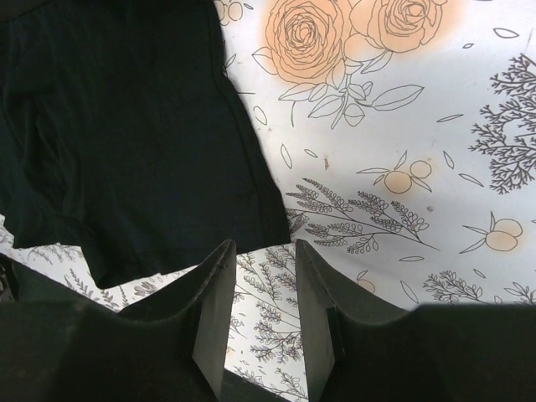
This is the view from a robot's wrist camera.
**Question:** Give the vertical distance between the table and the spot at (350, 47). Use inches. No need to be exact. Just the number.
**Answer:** 0

